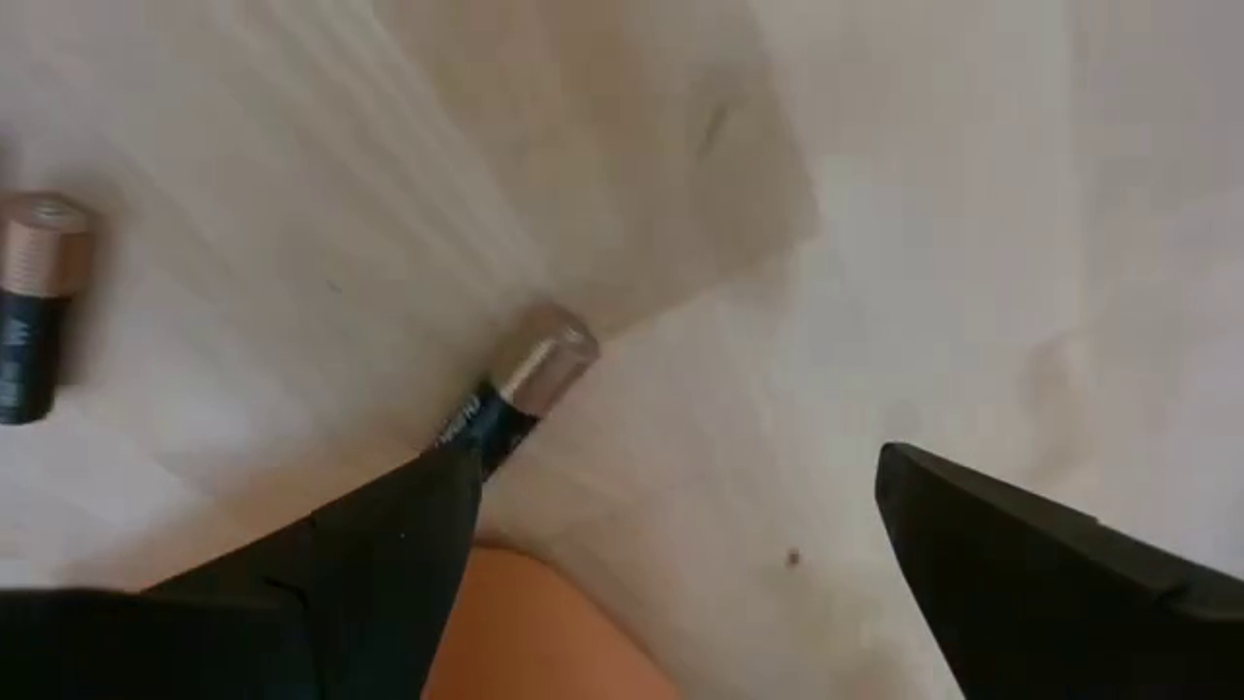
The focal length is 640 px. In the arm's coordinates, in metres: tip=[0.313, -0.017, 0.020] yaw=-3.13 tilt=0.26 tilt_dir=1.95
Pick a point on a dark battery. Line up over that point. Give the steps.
Dark battery: pixel (519, 385)
Spot straight below the gripper: (665, 374)
Offset right in the picture ≈ -0.029 m
Offset up in the picture ≈ 0.006 m
Picture right, in the arm's axes = (cos(yaw), sin(yaw)) = (cos(-3.13), sin(-3.13)) = (-1.000, -0.012)
Picture up, in the arm's axes = (-sin(yaw), cos(yaw)) = (0.012, -1.000)
Move = offset right × picture right + offset up × picture up = -0.029 × (-1.000, -0.012) + 0.006 × (0.012, -1.000) = (0.029, -0.006) m
New position = tip + move = (0.313, -0.017) + (0.029, -0.006) = (0.342, -0.023) m
Length of the move = √(0.029² + (-0.006)²) = 0.030 m
Already lined up (within 0.02 m)? 0.030 ≥ 0.02, so no
